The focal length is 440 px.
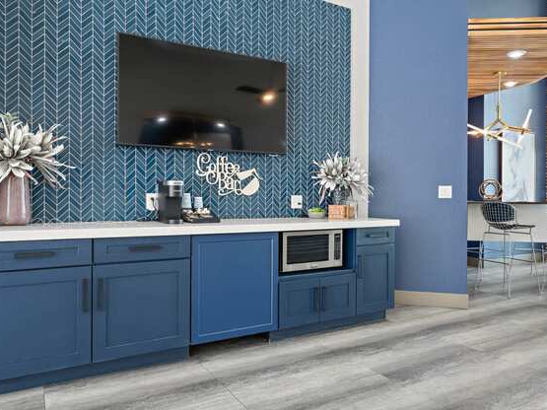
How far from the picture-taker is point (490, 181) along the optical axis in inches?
271

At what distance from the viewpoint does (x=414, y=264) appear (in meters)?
4.29

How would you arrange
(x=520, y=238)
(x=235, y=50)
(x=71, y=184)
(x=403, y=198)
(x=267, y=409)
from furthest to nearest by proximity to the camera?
(x=520, y=238) → (x=403, y=198) → (x=235, y=50) → (x=71, y=184) → (x=267, y=409)

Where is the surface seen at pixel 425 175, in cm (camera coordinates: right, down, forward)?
(146, -28, 425)

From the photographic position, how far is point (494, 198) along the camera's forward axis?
699cm

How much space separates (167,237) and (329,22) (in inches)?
103

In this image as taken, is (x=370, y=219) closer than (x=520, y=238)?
Yes

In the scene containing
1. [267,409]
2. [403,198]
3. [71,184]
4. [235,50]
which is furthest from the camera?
[403,198]

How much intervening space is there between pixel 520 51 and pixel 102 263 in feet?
15.9

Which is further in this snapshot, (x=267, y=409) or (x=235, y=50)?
(x=235, y=50)

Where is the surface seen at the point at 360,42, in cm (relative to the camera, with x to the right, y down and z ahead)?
(84, -157, 427)

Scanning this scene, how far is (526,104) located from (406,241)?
16.6 ft

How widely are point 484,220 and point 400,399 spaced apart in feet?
13.0

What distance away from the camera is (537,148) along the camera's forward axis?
7.67m

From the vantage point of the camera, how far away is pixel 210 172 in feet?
11.5

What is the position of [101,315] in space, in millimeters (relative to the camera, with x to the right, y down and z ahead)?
(-990, 636, 2507)

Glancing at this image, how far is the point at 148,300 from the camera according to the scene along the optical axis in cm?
265

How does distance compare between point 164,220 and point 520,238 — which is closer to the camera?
point 164,220

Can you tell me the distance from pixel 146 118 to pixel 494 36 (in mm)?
3529

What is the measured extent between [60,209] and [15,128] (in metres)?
0.66

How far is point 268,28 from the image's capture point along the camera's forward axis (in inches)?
149

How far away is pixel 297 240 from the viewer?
327 centimetres

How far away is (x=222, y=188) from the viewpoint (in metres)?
3.57
